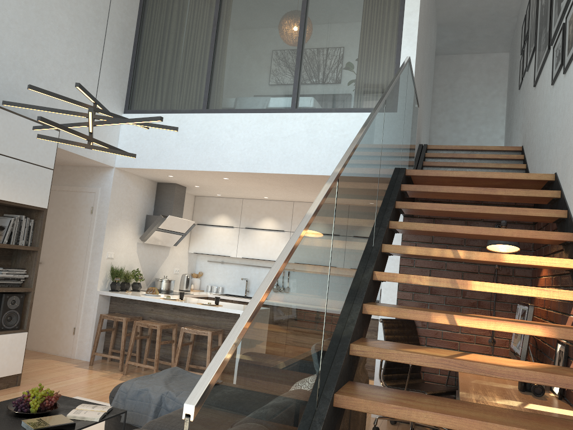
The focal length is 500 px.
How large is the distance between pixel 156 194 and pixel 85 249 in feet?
4.38

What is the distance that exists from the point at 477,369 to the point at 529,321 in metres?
0.58

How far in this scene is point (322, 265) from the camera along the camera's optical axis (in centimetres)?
189

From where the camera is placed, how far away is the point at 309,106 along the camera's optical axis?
559cm

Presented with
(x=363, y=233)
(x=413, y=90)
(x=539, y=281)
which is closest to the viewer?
(x=363, y=233)

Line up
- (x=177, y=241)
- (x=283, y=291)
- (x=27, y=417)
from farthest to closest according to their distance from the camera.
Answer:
(x=177, y=241) → (x=27, y=417) → (x=283, y=291)

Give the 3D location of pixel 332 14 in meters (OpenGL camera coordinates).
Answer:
(0.53, 2.29, -5.65)

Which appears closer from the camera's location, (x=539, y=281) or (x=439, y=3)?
(x=539, y=281)

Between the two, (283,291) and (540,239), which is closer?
(283,291)

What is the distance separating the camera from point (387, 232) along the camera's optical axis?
3.25 meters

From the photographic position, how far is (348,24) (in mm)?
5573

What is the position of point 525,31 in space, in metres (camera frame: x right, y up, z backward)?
(3.05, 2.34, -6.32)

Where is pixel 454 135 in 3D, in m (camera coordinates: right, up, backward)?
(3.04, 1.45, -8.99)

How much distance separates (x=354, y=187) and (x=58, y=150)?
4346 mm

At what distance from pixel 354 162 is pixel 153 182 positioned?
17.2 feet

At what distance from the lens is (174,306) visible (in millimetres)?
5985

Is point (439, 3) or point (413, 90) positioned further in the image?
point (439, 3)

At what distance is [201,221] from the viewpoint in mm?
8122

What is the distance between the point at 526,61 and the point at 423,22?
4.33 ft

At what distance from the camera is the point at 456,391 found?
3.11 metres

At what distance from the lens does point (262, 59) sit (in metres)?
5.86

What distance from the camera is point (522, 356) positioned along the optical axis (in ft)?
11.8

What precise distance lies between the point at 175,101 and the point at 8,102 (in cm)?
316
